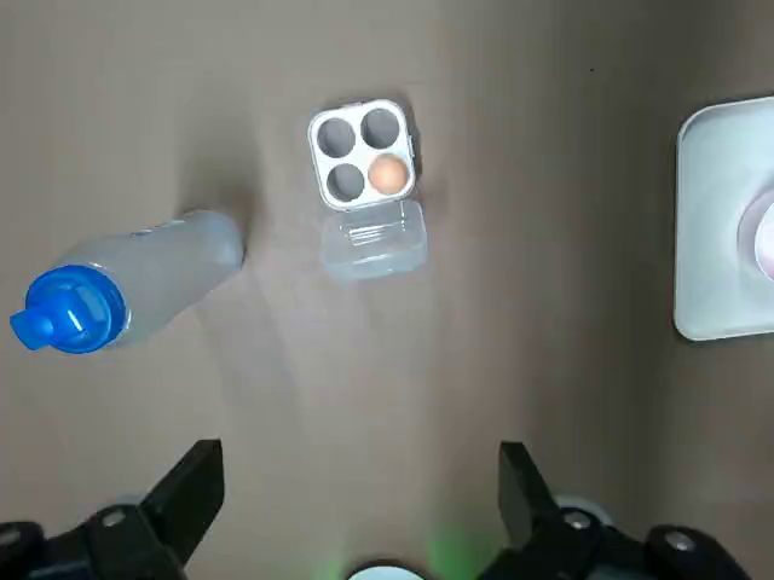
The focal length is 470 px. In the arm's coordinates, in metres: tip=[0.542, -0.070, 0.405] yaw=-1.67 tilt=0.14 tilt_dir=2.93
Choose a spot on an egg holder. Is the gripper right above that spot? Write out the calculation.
Egg holder: at (375, 238)
Spot straight below the gripper: (389, 270)
Offset right in the picture ≈ -0.018 m
Offset up in the picture ≈ 0.018 m
Picture right, in the arm's axes = (cos(yaw), sin(yaw)) = (cos(-1.67), sin(-1.67)) = (-0.099, -0.995)
Picture up, in the arm's axes = (-sin(yaw), cos(yaw)) = (0.995, -0.099)
Move = offset right * picture right + offset up * picture up = -0.018 * (-0.099, -0.995) + 0.018 * (0.995, -0.099) = (0.020, 0.016) m
New position = tip + move = (0.542, -0.070) + (0.020, 0.016) = (0.562, -0.054) m
Length of the move = sqrt(0.020^2 + 0.016^2) = 0.026 m
Lined up (within 0.02 m)? 0.026 >= 0.02, so no
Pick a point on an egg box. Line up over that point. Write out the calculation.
Egg box: at (351, 135)
Spot straight below the gripper: (389, 270)
Offset right in the picture ≈ -0.043 m
Offset up in the picture ≈ 0.126 m
Picture right, in the arm's axes = (cos(yaw), sin(yaw)) = (cos(-1.67), sin(-1.67)) = (-0.099, -0.995)
Picture up, in the arm's axes = (-sin(yaw), cos(yaw)) = (0.995, -0.099)
Move = offset right * picture right + offset up * picture up = -0.043 * (-0.099, -0.995) + 0.126 * (0.995, -0.099) = (0.130, 0.030) m
New position = tip + move = (0.542, -0.070) + (0.130, 0.030) = (0.672, -0.040) m
Length of the move = sqrt(0.130^2 + 0.030^2) = 0.133 m
Lined up already (within 0.02 m)? 0.133 >= 0.02, so no
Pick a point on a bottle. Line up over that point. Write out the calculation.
Bottle: at (116, 286)
Spot straight below the gripper: (389, 270)
Offset right in the picture ≈ -0.192 m
Offset up in the picture ≈ 0.012 m (measured parallel to the ground, though from here the point appears below the landing spot)
Picture right, in the arm's axes = (cos(yaw), sin(yaw)) = (cos(-1.67), sin(-1.67)) = (-0.099, -0.995)
Picture up, in the arm's axes = (-sin(yaw), cos(yaw)) = (0.995, -0.099)
Move = offset right * picture right + offset up * picture up = -0.192 * (-0.099, -0.995) + 0.012 * (0.995, -0.099) = (0.031, 0.190) m
New position = tip + move = (0.542, -0.070) + (0.031, 0.190) = (0.573, 0.120) m
Length of the move = sqrt(0.031^2 + 0.190^2) = 0.193 m
Lined up already (within 0.02 m)? 0.193 >= 0.02, so no
